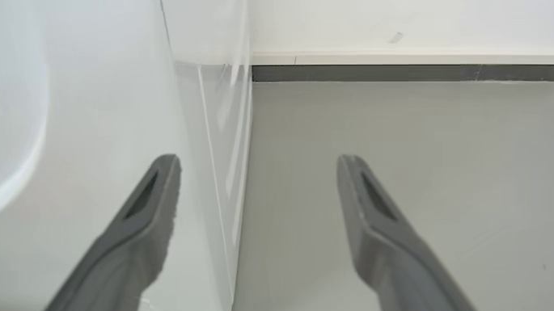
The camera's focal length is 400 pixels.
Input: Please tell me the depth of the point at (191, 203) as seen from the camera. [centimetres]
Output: 30 cm
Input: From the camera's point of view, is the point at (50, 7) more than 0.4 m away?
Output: No
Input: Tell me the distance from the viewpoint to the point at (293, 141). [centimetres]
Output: 77 cm
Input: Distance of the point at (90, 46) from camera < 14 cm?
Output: No
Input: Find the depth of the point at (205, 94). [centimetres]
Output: 30 cm
